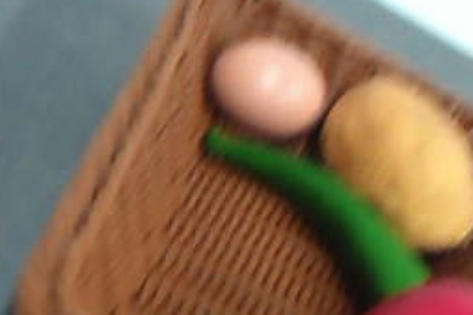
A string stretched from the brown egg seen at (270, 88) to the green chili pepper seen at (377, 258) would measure 0.11 m.
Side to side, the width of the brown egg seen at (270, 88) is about 0.06 m.
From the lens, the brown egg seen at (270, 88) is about 0.41 m away.
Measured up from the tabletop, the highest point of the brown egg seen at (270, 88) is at 0.05 m.
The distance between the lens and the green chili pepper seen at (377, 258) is 0.35 m.
